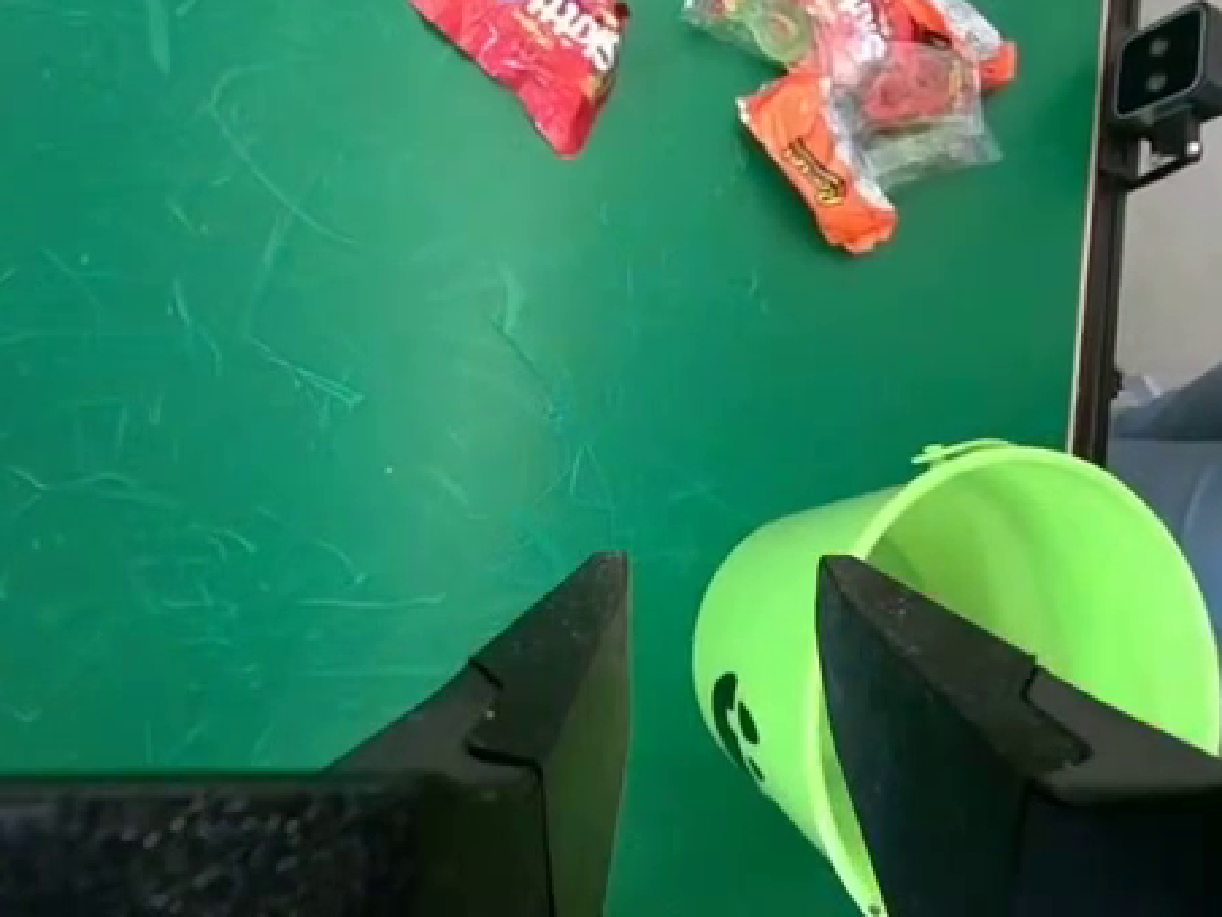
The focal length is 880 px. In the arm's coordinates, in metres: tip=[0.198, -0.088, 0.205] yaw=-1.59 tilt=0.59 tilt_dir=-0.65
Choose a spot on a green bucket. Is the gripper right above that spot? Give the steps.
Green bucket: at (1042, 561)
Spot straight below the gripper: (456, 562)
Gap right in the picture ≈ 0.193 m
Gap up in the picture ≈ 0.000 m
Picture right, in the arm's axes = (cos(yaw), sin(yaw)) = (cos(-1.59), sin(-1.59)) = (-0.019, -1.000)
Picture up, in the arm's axes = (-sin(yaw), cos(yaw)) = (1.000, -0.019)
Move = gap right * picture right + gap up * picture up = 0.193 * (-0.019, -1.000) + 0.000 * (1.000, -0.019) = (-0.004, -0.193) m
Goal = tip + move = (0.198, -0.088) + (-0.004, -0.193) = (0.194, -0.281) m
Length of the move = sqrt((-0.004)^2 + (-0.193)^2) = 0.193 m
Lined up (within 0.02 m)? 0.193 >= 0.02, so no
